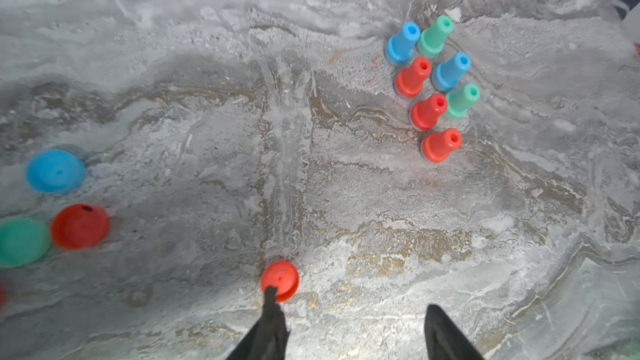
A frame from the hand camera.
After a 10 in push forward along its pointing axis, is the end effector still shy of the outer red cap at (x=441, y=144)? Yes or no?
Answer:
No.
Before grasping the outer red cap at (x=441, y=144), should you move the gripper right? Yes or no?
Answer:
Yes.
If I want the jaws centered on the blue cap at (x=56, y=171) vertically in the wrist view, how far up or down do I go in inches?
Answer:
up by 0.6
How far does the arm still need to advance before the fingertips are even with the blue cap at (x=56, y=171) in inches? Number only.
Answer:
3.3
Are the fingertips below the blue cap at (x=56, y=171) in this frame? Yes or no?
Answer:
Yes.
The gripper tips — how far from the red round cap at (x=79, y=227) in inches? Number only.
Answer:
7.3
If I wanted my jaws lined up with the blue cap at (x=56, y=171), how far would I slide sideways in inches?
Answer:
left by 7.4
